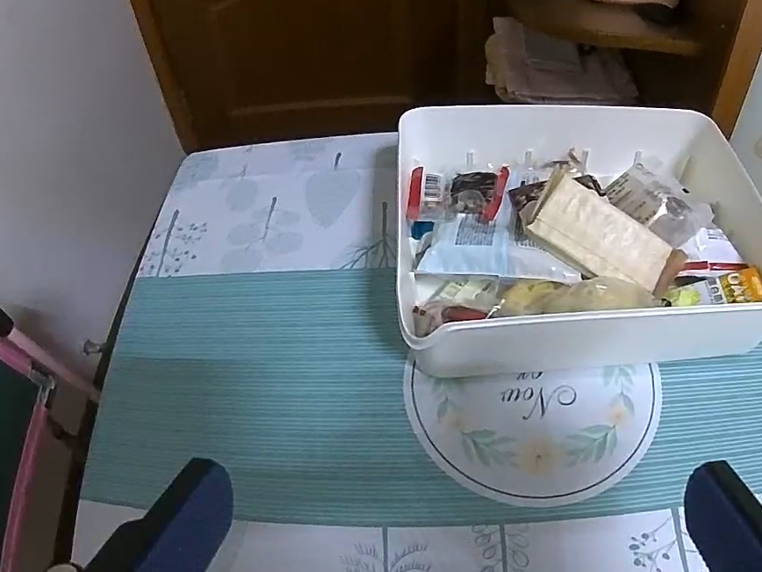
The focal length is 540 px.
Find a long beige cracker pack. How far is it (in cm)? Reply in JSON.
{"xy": [600, 230], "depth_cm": 39.9}
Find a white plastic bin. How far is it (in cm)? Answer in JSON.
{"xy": [596, 344], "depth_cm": 37.4}
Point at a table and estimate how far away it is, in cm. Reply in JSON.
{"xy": [280, 401], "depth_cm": 40.2}
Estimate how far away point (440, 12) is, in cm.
119.8
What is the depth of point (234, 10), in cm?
114.6
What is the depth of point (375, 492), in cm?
36.1
